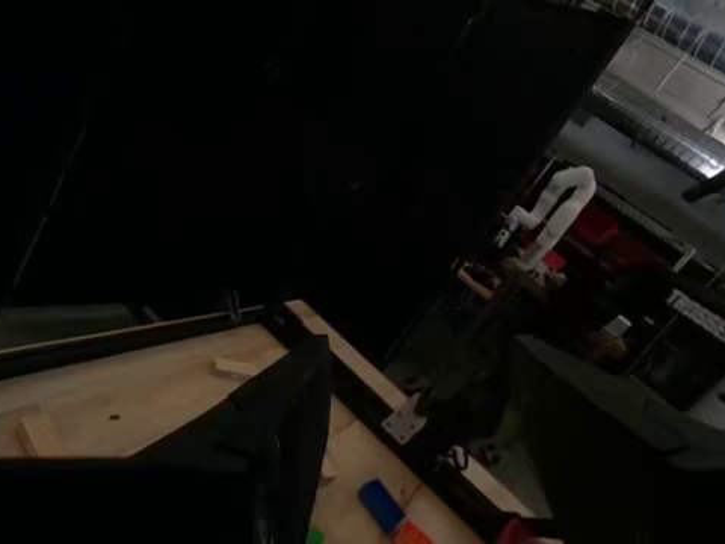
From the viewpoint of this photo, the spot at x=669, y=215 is 480.0 cm away.
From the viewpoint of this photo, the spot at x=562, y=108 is 119.8 cm away.
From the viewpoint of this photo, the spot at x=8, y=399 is 49.3 cm away.
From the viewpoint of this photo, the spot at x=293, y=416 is 7.4 cm away.
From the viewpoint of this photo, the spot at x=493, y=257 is 295.4 cm away.
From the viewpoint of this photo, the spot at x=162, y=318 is 214.7 cm away.
